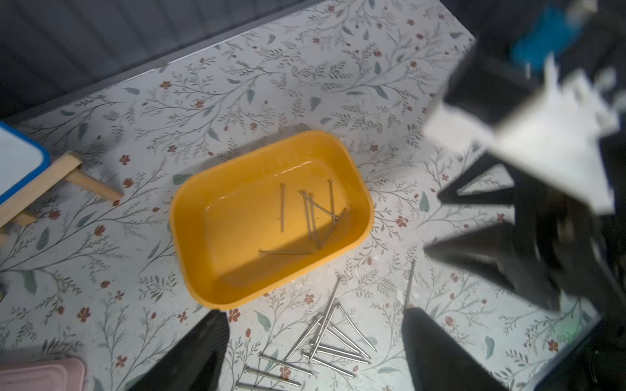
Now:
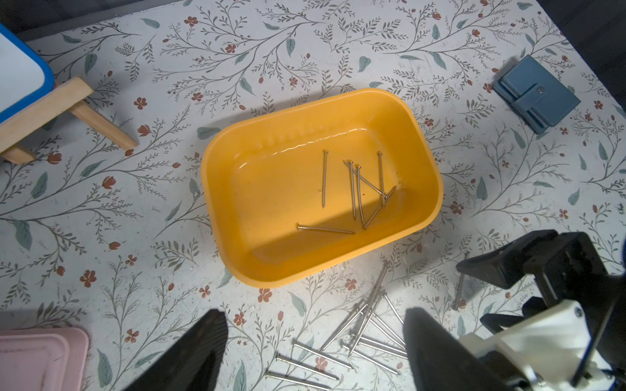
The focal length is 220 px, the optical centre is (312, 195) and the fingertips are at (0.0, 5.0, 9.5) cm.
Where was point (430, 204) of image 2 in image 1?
[366, 221]
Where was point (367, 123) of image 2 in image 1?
[317, 156]
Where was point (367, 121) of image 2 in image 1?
[316, 154]
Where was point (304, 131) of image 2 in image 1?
[263, 169]
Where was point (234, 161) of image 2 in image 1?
[203, 201]
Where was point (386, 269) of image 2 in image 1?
[340, 282]
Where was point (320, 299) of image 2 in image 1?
[283, 314]
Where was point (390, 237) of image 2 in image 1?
[336, 253]
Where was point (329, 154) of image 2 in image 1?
[286, 186]
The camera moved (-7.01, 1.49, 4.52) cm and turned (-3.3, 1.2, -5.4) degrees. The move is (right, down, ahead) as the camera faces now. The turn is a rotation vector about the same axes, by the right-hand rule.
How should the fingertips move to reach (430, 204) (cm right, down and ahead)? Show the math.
Match in image 1: (366, 221)
Lens distortion: small
Corrected for the turn = (366, 221) rotated by (3.3, -1.2, 5.4) degrees = (359, 213)
Parallax in x = 359 - 430 = -71 px
Pixels from centre = 359 - 312 = 47 px
Depth = (focal length * move right - pixels from centre * move ahead) / parallax = (220 * (-7.01) - 47 * 4.52) / (-71) = (-1542.2 - 212.44) / (-71) = -1754.64 / (-71) = 24.7 cm
Right of the camera = (x - centre x) * depth / focal length = (430 - 312) * 24.7 / 220 = 13.2 cm
Down from the camera = (y - centre y) * depth / focal length = (204 - 195) * 24.7 / 220 = 1.0 cm
Offset = (right, down, depth) - fingertips = (13.2, 1.0, 24.7) - (0.0, 5.0, 9.5) = (13.2, -4.0, 15.2) cm
Between the fingers? no
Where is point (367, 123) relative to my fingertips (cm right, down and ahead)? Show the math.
Match in image 1: (317, 156)
Lens distortion: small
Corrected for the turn = (317, 156) rotated by (3.3, -1.2, 5.4) degrees = (317, 143)
Parallax in x = 317 - 367 = -50 px
Pixels from centre = 317 - 312 = 5 px
Depth = (focal length * move right - pixels from centre * move ahead) / parallax = (220 * (-7.01) - 5 * 4.52) / (-50) = (-1542.2 - 22.6) / (-50) = -1564.8 / (-50) = 31.3 cm
Right of the camera ≈ 7.9 cm
Down from the camera ≈ -9.6 cm
Offset = (right, down, depth) - fingertips = (7.9, -9.6, 31.3) - (0.0, 5.0, 9.5) = (7.9, -14.6, 21.8) cm
Between the fingers? no
